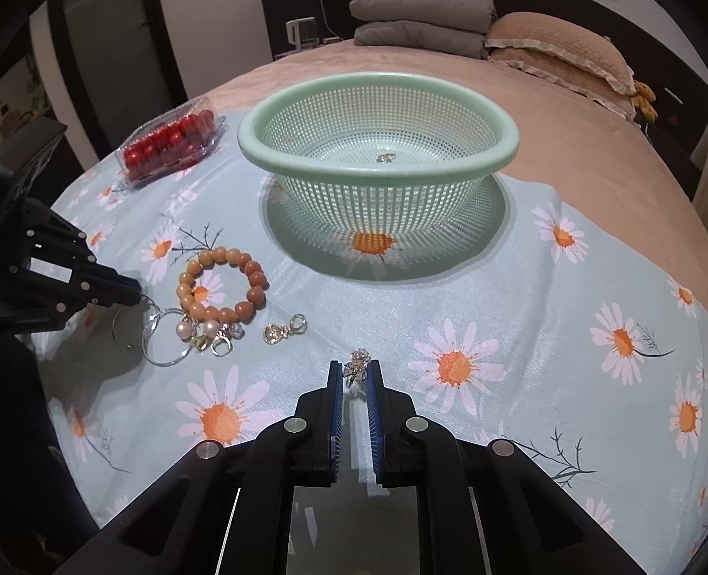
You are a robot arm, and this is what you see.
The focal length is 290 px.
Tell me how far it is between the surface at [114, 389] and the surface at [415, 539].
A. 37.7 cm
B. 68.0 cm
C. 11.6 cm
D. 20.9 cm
D. 20.9 cm
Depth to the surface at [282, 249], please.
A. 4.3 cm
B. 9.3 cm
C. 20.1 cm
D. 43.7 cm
C. 20.1 cm
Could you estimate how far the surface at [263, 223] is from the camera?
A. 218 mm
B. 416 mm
A. 218 mm
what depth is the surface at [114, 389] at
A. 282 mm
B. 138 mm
B. 138 mm
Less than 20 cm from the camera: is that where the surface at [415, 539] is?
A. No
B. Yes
B. Yes
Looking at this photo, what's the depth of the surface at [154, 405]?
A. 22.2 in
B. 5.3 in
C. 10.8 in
B. 5.3 in
